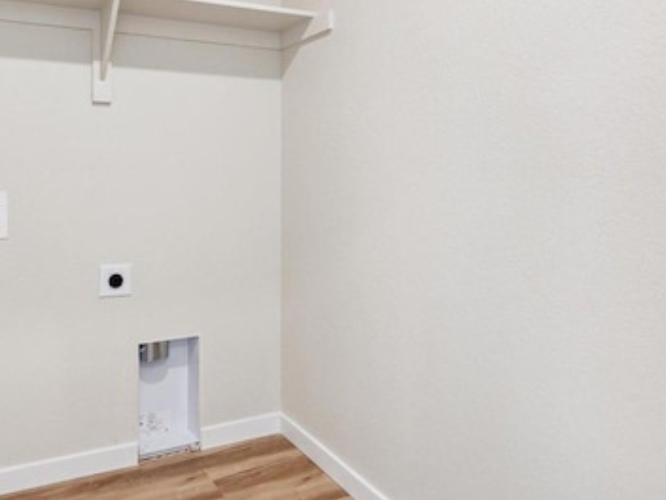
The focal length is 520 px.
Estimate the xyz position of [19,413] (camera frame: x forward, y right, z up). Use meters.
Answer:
(1.81, -1.18, -0.62)

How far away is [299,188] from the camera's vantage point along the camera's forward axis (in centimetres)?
224

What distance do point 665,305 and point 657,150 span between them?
0.31m

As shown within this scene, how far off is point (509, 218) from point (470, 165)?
188mm

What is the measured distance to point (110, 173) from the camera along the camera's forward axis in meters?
1.91

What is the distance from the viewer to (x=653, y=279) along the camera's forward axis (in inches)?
46.9

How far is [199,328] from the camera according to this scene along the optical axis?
7.23 feet

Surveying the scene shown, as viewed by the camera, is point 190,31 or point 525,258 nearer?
point 525,258

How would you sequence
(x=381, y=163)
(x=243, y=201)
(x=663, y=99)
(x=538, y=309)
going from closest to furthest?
1. (x=663, y=99)
2. (x=538, y=309)
3. (x=381, y=163)
4. (x=243, y=201)

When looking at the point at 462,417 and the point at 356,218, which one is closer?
the point at 462,417

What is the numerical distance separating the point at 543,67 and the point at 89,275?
1.65 metres

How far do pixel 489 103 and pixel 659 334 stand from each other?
0.65m

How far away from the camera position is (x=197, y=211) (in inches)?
84.4

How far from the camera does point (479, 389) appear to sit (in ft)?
5.17

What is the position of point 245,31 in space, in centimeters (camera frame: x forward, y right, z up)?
(215, -39, 96)

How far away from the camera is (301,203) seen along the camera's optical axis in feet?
7.33

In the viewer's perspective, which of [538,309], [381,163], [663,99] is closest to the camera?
[663,99]

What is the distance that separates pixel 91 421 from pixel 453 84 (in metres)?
1.80

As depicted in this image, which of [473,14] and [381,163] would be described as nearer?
[473,14]

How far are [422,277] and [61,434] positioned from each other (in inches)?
58.3

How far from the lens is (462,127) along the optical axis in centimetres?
154

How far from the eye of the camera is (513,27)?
1.38m

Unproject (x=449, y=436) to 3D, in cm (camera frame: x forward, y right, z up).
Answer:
(168, 32, -54)
